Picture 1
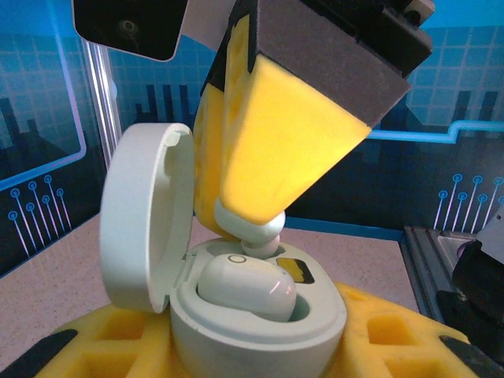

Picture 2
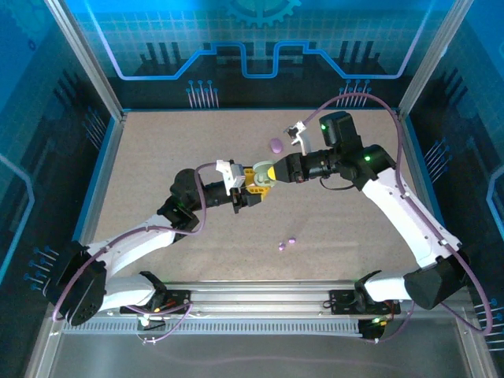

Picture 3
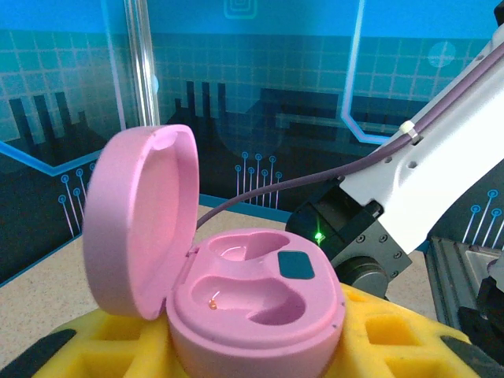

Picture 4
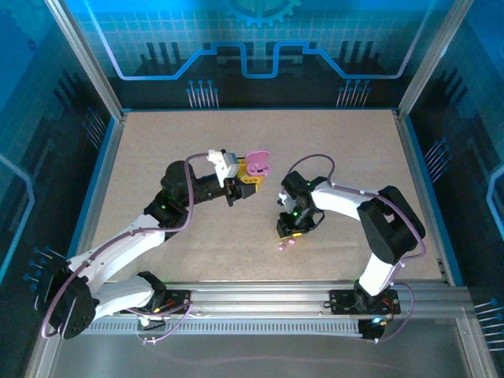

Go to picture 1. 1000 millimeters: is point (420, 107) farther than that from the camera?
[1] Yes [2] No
[2]
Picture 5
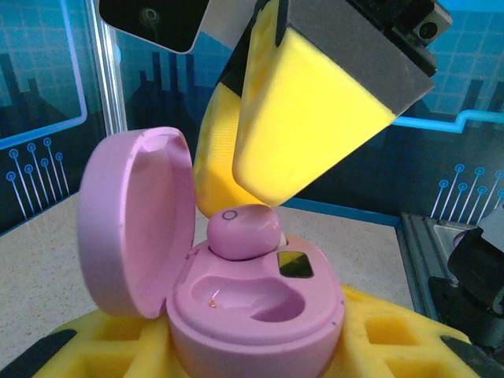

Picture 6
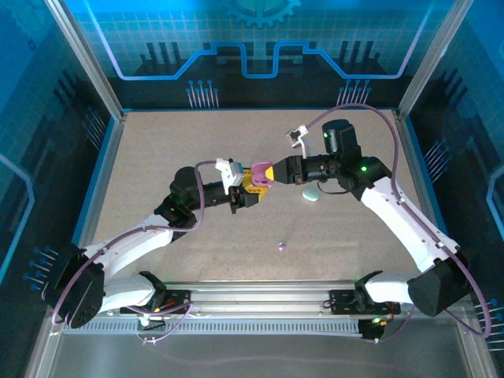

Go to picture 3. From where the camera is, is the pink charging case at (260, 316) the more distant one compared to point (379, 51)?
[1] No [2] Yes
[1]
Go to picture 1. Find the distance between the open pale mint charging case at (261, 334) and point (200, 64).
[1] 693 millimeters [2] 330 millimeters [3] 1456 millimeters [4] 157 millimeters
[1]
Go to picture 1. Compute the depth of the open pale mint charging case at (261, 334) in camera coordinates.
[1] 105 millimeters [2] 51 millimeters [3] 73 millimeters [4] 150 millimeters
[2]
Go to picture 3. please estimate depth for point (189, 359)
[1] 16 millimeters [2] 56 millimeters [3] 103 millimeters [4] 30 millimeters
[2]
